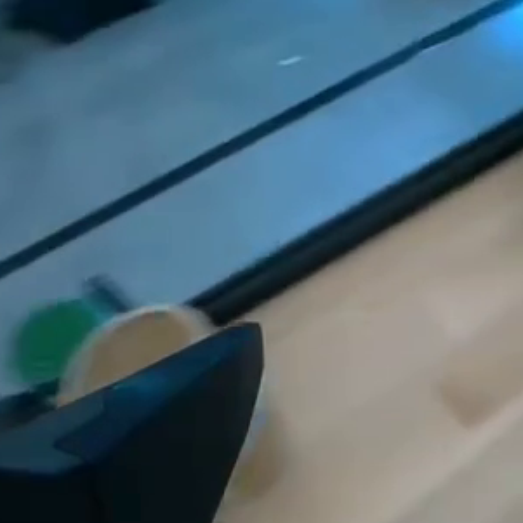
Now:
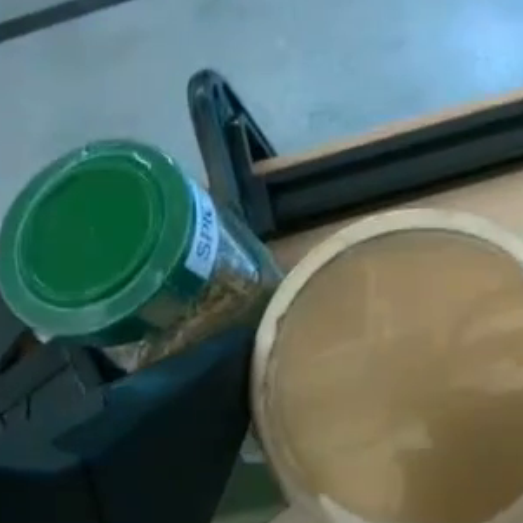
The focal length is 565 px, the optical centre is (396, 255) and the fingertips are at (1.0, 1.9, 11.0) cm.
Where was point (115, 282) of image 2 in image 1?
[68, 349]
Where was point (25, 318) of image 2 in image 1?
[23, 379]
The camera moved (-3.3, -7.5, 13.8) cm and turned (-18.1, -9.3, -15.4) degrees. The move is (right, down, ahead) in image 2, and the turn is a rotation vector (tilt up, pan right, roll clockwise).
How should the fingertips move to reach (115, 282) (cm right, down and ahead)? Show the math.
In image 1: (68, 349)
Lens distortion: small
With the camera's turn undone = (68, 349) rotated by (18.1, 9.3, 15.4) degrees = (187, 96)
Parallax in y = 96 - 282 = -186 px
Pixels from centre = 96 - 255 = -159 px
Depth = (focal length * move down - pixels from centre * move ahead) / parallax = (565 * (-7.5) - (-159) * 13.8) / (-186) = (-4237.5 - (-2194.2)) / (-186) = -2043.3 / (-186) = 11.0 cm
Right of the camera = (x - centre x) * depth / focal length = (115 - 396) * 11.0 / 565 = -5.5 cm
Down from the camera = (y - centre y) * depth / focal length = (282 - 255) * 11.0 / 565 = 0.5 cm
From the fingertips = (right, down, depth) - fingertips = (-5.5, 0.5, 11.0) - (1.0, 1.9, 11.0) = (-6.5, -1.4, 0.0) cm
If I closed now, would that point be between the fingertips? no
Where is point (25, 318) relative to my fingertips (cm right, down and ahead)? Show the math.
In image 1: (23, 379)
Lens distortion: small
With the camera's turn undone = (23, 379) rotated by (18.1, 9.3, 15.4) degrees = (146, 114)
Parallax in y = 114 - 318 = -204 px
Pixels from centre = 114 - 255 = -141 px
Depth = (focal length * move down - pixels from centre * move ahead) / parallax = (565 * (-7.5) - (-141) * 13.8) / (-204) = (-4237.5 - (-1945.8)) / (-204) = -2291.7 / (-204) = 11.2 cm
Right of the camera = (x - centre x) * depth / focal length = (25 - 396) * 11.2 / 565 = -7.4 cm
Down from the camera = (y - centre y) * depth / focal length = (318 - 255) * 11.2 / 565 = 1.2 cm
From the fingertips = (right, down, depth) - fingertips = (-7.4, 1.2, 11.2) - (1.0, 1.9, 11.0) = (-8.4, -0.7, 0.2) cm
If I closed now, would that point be between the fingertips? no
